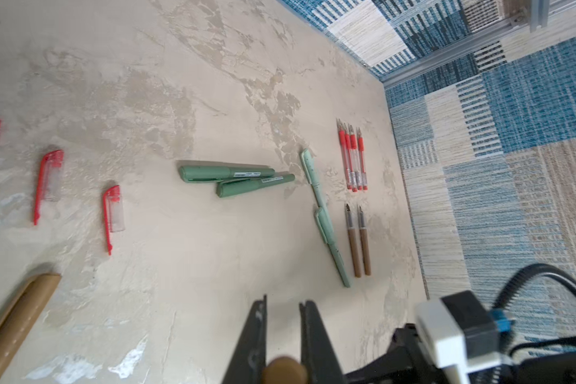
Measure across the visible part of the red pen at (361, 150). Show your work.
Real size: about 13.8 cm
Opposite edges: (359, 128), (365, 189)
Size in pixels = sqrt((365 - 359)^2 + (189 - 128)^2) = 61 px
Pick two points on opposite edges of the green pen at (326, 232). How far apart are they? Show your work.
Real size: about 20.8 cm
Opposite edges: (302, 151), (340, 277)
Size in pixels = sqrt((340 - 302)^2 + (277 - 151)^2) = 132 px
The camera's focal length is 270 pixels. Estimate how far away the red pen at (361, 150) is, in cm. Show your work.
Distance from the camera = focal length * real size / size in pixels = 270 * 13.8 / 61 = 61.1 cm
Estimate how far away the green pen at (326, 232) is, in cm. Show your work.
Distance from the camera = focal length * real size / size in pixels = 270 * 20.8 / 132 = 42.5 cm
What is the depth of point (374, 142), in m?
0.699
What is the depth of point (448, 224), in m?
0.764
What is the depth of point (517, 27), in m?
0.688
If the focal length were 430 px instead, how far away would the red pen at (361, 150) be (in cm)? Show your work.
Distance from the camera = focal length * real size / size in pixels = 430 * 13.8 / 61 = 97.3 cm
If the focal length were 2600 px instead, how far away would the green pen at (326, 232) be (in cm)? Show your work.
Distance from the camera = focal length * real size / size in pixels = 2600 * 20.8 / 132 = 409.7 cm
